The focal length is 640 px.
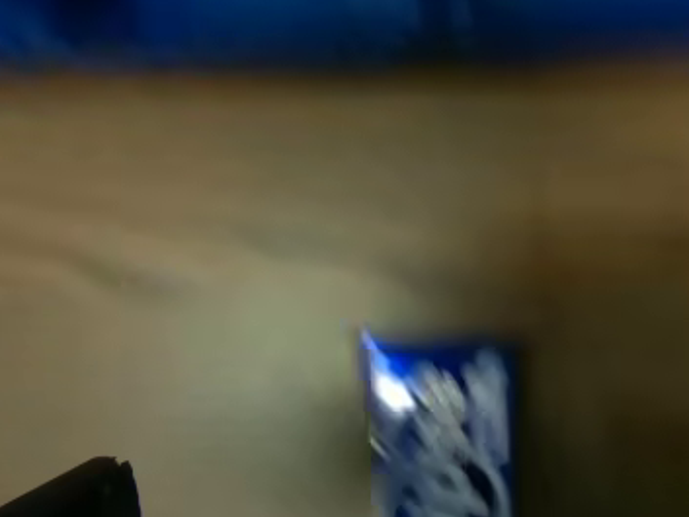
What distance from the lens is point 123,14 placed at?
0.550ft

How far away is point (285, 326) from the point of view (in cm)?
17.9

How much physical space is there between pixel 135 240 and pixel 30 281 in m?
0.033

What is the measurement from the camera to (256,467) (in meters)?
0.177

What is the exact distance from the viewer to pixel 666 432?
158 mm

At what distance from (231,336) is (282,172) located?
4.8 centimetres

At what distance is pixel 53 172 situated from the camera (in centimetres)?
19.8

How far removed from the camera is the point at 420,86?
0.181 meters

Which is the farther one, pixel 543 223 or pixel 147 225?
pixel 147 225

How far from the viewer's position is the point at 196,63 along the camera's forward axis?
19.3 centimetres

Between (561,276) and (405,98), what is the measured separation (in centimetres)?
6.6

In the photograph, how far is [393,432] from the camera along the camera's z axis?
0.146 metres

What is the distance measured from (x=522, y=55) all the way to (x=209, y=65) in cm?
9.0

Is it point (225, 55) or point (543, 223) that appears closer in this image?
point (543, 223)

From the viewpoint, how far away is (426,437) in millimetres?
144

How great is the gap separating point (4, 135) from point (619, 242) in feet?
0.589

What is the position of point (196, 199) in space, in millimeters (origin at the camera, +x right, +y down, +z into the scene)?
(-41, -16, 189)

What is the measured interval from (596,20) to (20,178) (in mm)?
167

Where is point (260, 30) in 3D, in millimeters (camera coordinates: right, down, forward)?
(-20, -55, 159)

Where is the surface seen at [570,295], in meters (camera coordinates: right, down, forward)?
(0.061, 0.010, 0.166)

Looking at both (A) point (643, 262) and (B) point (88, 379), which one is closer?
(A) point (643, 262)
